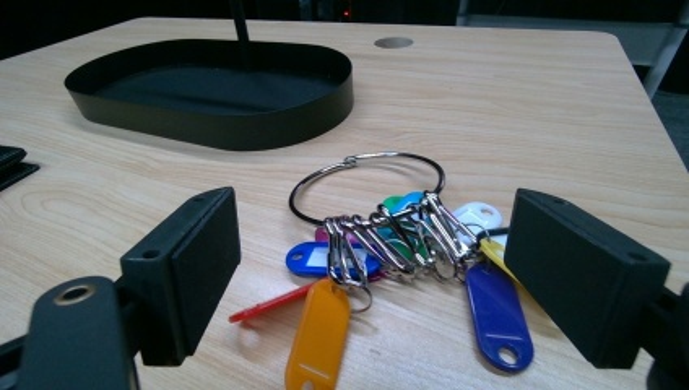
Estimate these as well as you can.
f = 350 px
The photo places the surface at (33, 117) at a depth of 34.3 centimetres.
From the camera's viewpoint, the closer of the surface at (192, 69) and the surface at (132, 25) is the surface at (192, 69).
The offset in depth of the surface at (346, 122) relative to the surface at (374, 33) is -19.9 centimetres.
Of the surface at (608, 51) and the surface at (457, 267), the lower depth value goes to the surface at (457, 267).
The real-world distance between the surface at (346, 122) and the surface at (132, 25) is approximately 56.6 centimetres.
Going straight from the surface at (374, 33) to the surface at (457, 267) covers 42.0 centimetres.
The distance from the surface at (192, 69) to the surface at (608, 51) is 46.7 centimetres.
